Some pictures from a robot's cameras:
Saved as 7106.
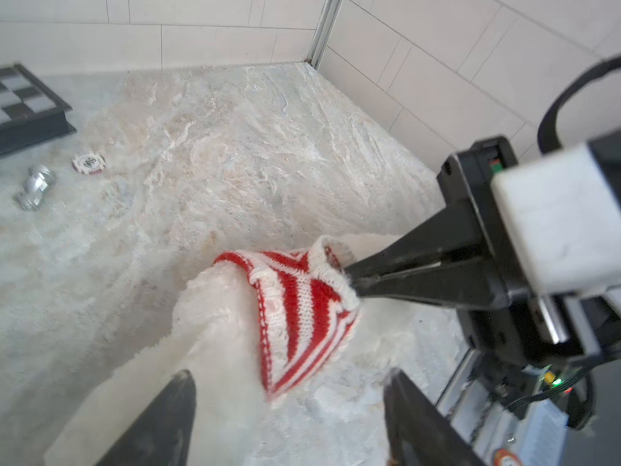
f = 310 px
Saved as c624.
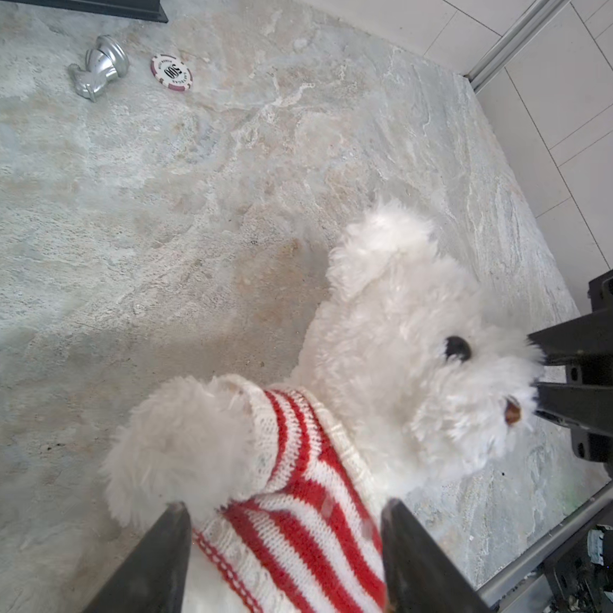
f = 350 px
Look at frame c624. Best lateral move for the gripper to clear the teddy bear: left.
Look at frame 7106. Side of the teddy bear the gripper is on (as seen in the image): right
